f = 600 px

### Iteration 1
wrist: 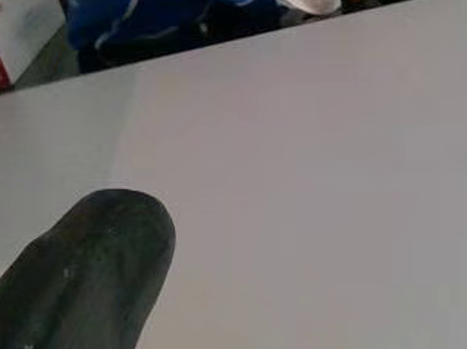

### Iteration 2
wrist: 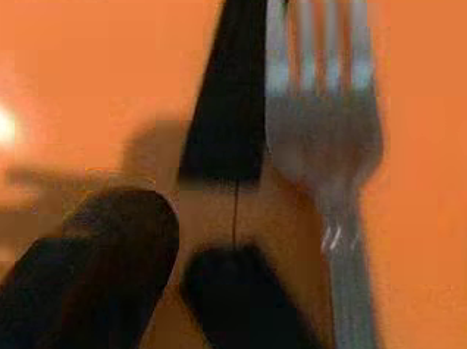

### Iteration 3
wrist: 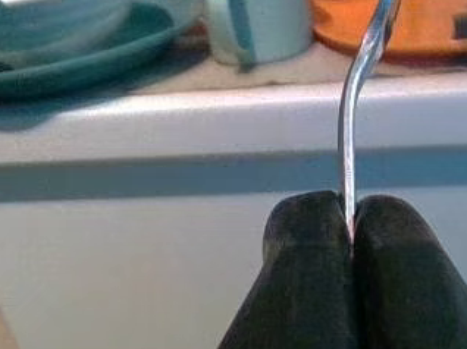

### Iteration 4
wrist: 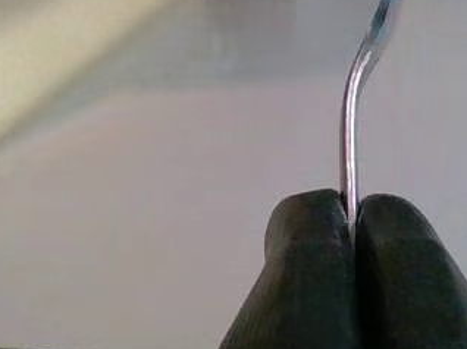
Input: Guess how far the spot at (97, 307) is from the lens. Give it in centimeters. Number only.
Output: 31.9
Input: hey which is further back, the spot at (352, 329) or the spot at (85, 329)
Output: spot at (85, 329)
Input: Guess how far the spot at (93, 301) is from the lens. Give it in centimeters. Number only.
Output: 32.3
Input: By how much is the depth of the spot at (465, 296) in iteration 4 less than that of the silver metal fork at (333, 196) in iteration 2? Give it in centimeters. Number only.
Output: 4.2
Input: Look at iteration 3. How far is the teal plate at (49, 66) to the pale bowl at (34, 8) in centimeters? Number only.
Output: 4.1
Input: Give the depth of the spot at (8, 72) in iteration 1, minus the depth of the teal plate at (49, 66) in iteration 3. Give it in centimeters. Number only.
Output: 35.1
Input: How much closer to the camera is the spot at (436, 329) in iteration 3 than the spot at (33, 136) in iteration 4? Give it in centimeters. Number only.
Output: 47.1
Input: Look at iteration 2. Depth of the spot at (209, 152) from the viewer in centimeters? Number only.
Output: 12.4
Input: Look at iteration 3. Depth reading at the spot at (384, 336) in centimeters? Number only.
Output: 6.3
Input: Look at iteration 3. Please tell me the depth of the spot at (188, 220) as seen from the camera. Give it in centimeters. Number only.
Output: 43.4
